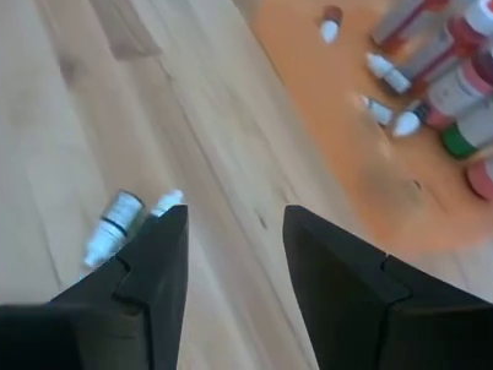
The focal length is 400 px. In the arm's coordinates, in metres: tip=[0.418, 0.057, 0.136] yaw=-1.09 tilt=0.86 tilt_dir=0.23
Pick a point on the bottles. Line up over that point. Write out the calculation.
Bottles: at (492, 90)
Spot straight below the gripper: (147, 291)
Offset right in the image ~ 0.262 m
Offset up in the image ~ 0.156 m
Image right, in the arm's axes = (cos(yaw), sin(yaw)) = (cos(-1.09), sin(-1.09)) = (0.462, -0.887)
Image up, in the arm's axes = (-sin(yaw), cos(yaw)) = (0.887, 0.462)
Move = offset right * image right + offset up * image up = 0.262 * (0.462, -0.887) + 0.156 * (0.887, 0.462) = (0.259, -0.160) m
New position = tip + move = (0.418, 0.057) + (0.259, -0.160) = (0.677, -0.103) m
Length of the move = sqrt(0.259**2 + (-0.160)**2) = 0.304 m
Lined up already (within 0.02 m)? 0.304 >= 0.02, so no
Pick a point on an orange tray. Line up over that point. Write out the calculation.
Orange tray: at (345, 162)
Spot straight below the gripper: (147, 291)
Offset right in the image ~ 0.143 m
Offset up in the image ~ 0.096 m
Image right, in the arm's axes = (cos(yaw), sin(yaw)) = (cos(-1.09), sin(-1.09)) = (0.462, -0.887)
Image up, in the arm's axes = (-sin(yaw), cos(yaw)) = (0.887, 0.462)
Move = offset right * image right + offset up * image up = 0.143 * (0.462, -0.887) + 0.096 * (0.887, 0.462) = (0.151, -0.082) m
New position = tip + move = (0.418, 0.057) + (0.151, -0.082) = (0.569, -0.025) m
Length of the move = sqrt(0.151**2 + (-0.082)**2) = 0.172 m
Lined up already (within 0.02 m)? 0.172 >= 0.02, so no
